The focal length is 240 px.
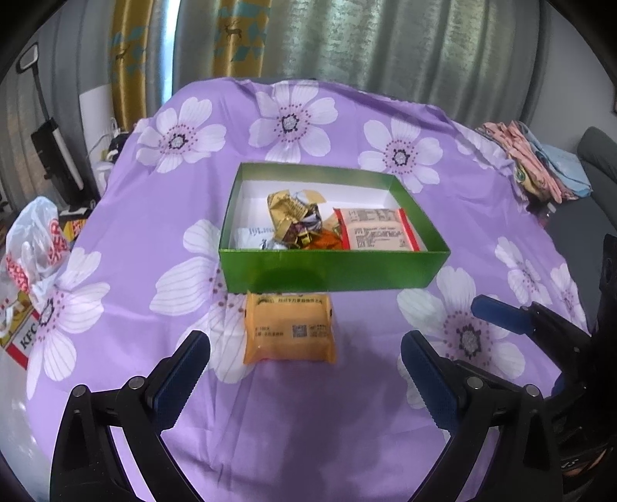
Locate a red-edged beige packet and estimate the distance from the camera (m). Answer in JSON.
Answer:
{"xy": [378, 230], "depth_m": 0.254}

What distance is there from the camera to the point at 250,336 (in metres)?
0.202

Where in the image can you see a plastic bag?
[33, 247]

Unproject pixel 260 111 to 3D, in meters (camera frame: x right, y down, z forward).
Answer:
(-0.105, -0.348, 0.457)

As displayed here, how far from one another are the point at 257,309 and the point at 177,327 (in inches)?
3.53

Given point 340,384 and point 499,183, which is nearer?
point 340,384

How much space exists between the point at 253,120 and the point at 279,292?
44.4cm

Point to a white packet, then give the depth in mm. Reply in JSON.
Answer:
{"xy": [251, 238], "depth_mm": 264}

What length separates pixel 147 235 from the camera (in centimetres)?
29.2

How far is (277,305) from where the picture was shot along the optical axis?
8.86 inches

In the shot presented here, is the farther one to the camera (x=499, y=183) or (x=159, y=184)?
(x=499, y=183)

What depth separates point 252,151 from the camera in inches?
21.07

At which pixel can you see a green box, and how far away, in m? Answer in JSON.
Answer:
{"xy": [332, 270], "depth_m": 0.248}

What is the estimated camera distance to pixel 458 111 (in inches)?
31.20

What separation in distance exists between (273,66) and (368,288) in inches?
37.25

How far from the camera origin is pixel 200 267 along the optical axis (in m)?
0.266

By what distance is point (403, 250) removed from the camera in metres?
0.239

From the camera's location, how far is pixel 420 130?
0.507 metres

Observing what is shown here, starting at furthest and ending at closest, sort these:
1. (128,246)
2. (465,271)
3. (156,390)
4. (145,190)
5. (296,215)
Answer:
(145,190), (465,271), (128,246), (296,215), (156,390)

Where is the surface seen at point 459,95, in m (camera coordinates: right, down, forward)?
(0.724, -0.793, 0.736)

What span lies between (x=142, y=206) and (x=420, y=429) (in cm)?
50.1
